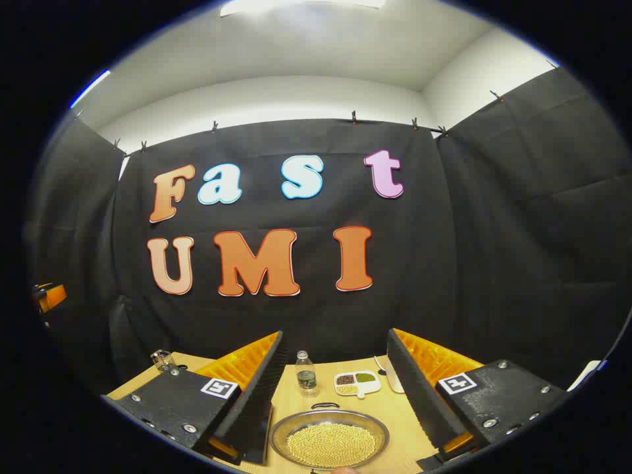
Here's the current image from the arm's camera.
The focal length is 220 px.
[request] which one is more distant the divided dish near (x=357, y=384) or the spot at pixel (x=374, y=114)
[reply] The spot at pixel (x=374, y=114)
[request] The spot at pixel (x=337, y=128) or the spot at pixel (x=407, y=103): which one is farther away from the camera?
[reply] The spot at pixel (x=407, y=103)
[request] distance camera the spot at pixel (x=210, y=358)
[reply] 777 mm
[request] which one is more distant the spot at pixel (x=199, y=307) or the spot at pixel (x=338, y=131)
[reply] The spot at pixel (x=338, y=131)
